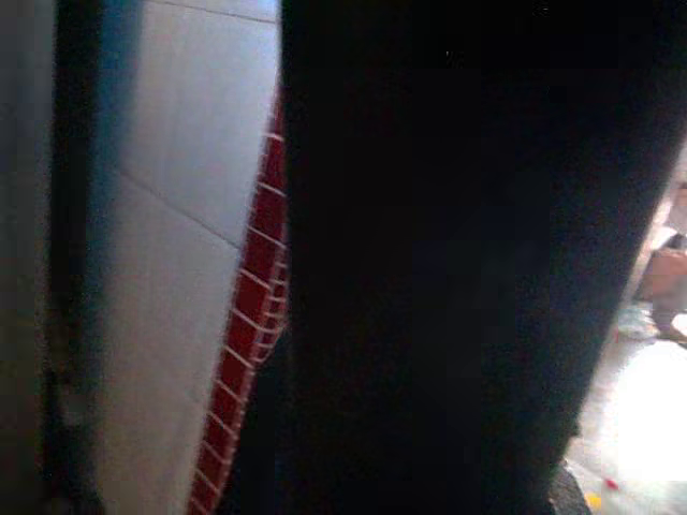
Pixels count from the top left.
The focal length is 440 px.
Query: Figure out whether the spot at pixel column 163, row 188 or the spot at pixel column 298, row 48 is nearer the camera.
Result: The spot at pixel column 298, row 48.
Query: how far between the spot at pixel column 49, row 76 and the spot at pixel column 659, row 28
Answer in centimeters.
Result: 61.3 centimetres.
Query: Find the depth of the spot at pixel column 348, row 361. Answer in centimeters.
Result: 6.5 centimetres.
